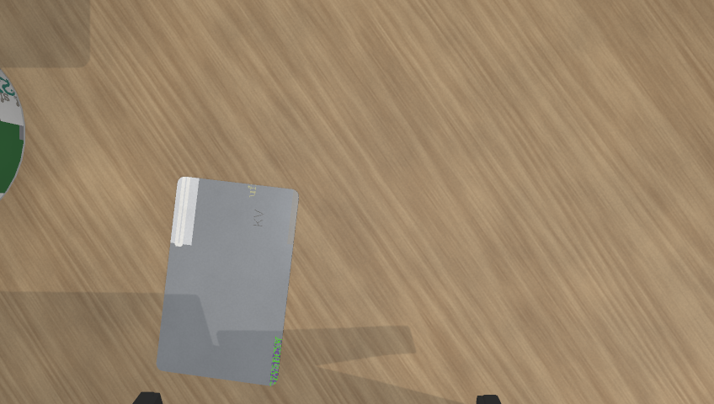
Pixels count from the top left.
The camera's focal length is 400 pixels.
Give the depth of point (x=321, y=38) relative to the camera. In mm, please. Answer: Close to 175 mm.
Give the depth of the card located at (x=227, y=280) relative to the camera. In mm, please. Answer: Close to 176 mm.
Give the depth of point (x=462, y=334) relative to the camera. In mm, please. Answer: Close to 172 mm.
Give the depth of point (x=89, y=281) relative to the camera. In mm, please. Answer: Close to 179 mm.
